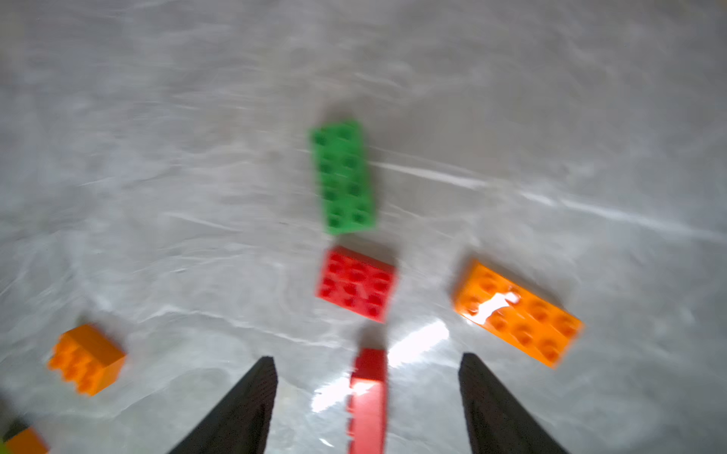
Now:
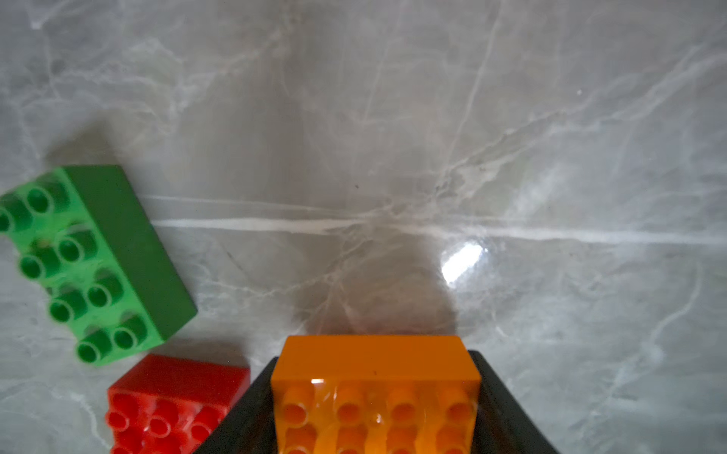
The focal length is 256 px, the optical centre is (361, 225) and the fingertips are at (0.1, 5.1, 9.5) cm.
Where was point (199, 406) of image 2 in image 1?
[373, 273]
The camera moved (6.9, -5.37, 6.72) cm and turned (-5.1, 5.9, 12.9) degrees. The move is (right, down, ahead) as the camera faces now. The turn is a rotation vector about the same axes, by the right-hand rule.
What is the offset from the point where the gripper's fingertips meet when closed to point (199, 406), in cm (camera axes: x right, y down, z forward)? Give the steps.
In image 1: (373, 273)
Lens distortion: small
Without the rotation = (373, 273) rotated by (5.1, -5.9, -12.9) degrees = (355, 249)
Disparity in y = 249 − 406 = -157 px
Pixels from centre = 249 − 225 = 24 px
Depth = (focal length × move down − pixels from centre × move ahead) ÷ disparity = (256 × (-5.37) − 24 × 6.72) ÷ (-157) = (-1374.72 − 161.28) ÷ (-157) = -1536 ÷ (-157) = 9.8 cm
Right of the camera ≈ -6.2 cm
Down from the camera ≈ 6.4 cm
Offset = (right, down, depth) − fingertips = (-6.2, 6.4, 9.8) − (0.1, 5.1, 9.5) = (-6.3, 1.3, 0.3) cm
Would closing now pinch that exact spot? no
